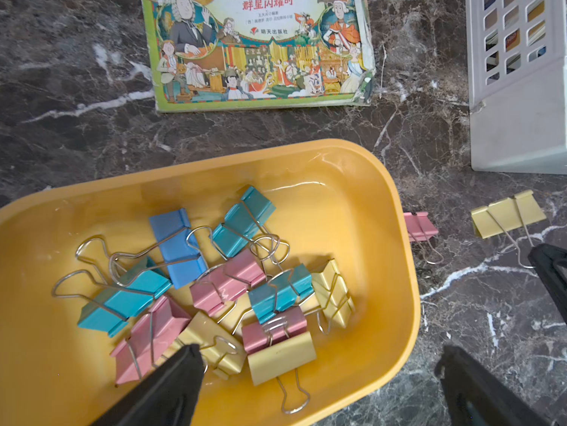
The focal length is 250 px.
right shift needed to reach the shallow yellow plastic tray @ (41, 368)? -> nope
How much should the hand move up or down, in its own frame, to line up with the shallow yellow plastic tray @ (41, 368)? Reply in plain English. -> For the arm to point straight at the shallow yellow plastic tray @ (41, 368), its up/down shift in the gripper's own frame is 4.9 cm down.
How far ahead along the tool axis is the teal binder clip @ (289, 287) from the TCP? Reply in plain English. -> The axial distance from the jaws to the teal binder clip @ (289, 287) is 9.6 cm.
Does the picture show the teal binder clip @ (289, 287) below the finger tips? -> Nope.
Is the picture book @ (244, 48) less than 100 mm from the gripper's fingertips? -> nope
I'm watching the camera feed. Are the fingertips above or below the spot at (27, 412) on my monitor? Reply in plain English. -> The fingertips appear above the spot at (27, 412) in the image.
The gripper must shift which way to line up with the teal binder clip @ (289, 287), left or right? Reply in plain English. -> In this image, the teal binder clip @ (289, 287) sits on the gripper's left.
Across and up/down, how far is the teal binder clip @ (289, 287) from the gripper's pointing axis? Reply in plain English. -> To line the gripper up with the teal binder clip @ (289, 287) in its own frame, it should move 2.5 cm left and 5.3 cm down.
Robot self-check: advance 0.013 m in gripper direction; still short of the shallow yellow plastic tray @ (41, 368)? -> yep
